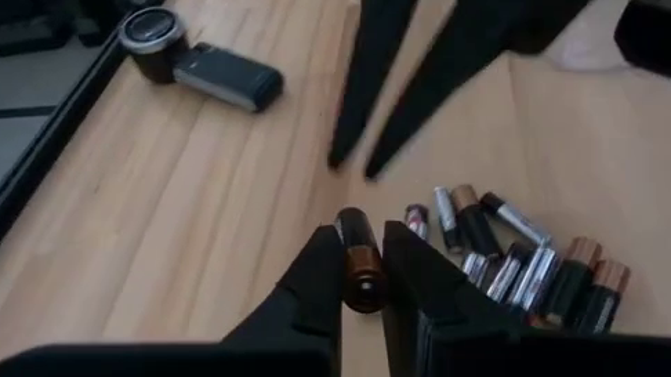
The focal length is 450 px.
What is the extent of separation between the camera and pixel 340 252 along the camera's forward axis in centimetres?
9.0

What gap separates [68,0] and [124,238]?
2.417m

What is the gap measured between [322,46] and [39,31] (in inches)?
102.27

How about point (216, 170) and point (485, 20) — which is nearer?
point (485, 20)

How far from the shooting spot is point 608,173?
0.274m

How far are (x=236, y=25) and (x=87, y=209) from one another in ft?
0.817

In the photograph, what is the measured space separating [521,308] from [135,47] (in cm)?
36.5

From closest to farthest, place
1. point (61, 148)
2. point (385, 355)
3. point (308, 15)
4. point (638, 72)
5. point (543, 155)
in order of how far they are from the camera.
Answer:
1. point (385, 355)
2. point (543, 155)
3. point (638, 72)
4. point (61, 148)
5. point (308, 15)

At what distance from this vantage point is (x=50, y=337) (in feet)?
0.898

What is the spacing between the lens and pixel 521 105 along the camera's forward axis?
12.63 inches

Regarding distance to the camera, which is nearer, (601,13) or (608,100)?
(608,100)

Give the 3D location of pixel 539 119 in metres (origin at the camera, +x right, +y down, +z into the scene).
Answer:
(0.137, -0.047, 0.309)

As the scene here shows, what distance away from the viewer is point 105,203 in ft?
1.114

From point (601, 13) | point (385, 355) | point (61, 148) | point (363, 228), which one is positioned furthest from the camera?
point (61, 148)

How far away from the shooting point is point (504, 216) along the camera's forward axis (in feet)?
0.852

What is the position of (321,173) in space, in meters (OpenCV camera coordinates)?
(-0.011, -0.011, 0.317)

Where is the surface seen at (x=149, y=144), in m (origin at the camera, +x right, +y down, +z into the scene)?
(-0.161, -0.038, 0.374)

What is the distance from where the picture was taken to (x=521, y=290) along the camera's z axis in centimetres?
22.9

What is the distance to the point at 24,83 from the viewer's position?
7.149ft

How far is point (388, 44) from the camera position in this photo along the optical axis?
110 mm

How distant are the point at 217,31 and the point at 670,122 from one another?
0.404 metres

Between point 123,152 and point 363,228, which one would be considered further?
point 123,152

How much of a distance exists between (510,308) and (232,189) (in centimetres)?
19.6
